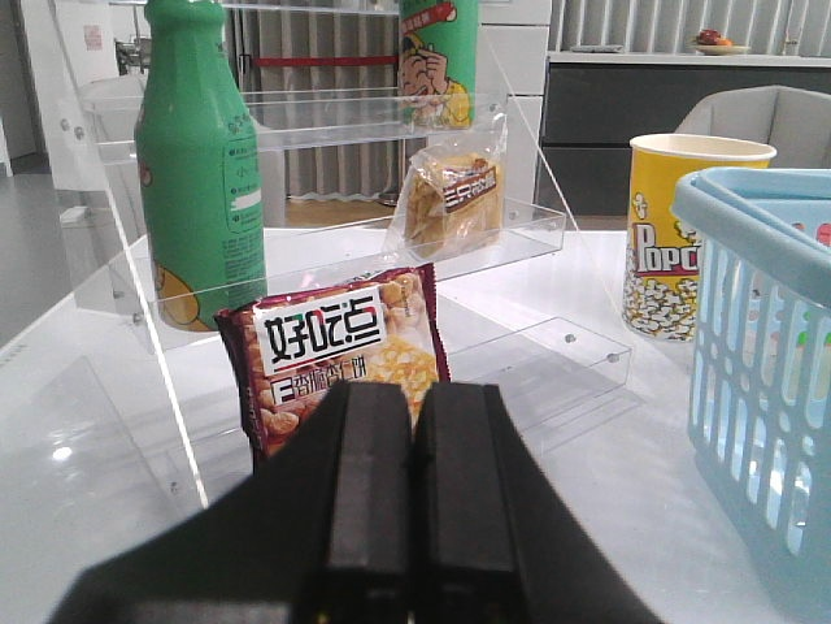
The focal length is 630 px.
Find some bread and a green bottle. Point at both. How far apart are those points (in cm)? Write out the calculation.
Bread: pixel (453, 195), depth ≈ 45.6 cm
Green bottle: pixel (199, 170), depth ≈ 34.4 cm
Gap in the image plane ≈ 14.4 cm
Depth gap = 45.6 - 34.4 = 11.2 cm
Distance = sqrt(gap in the image plane^2 + depth gap^2) = sqrt(14.4^2 + 11.2^2) = 18.2 cm
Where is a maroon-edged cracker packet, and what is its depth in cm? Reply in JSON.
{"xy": [340, 358], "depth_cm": 37.0}
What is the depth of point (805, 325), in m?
0.295
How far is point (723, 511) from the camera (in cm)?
38.7
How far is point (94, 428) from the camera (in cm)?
45.8
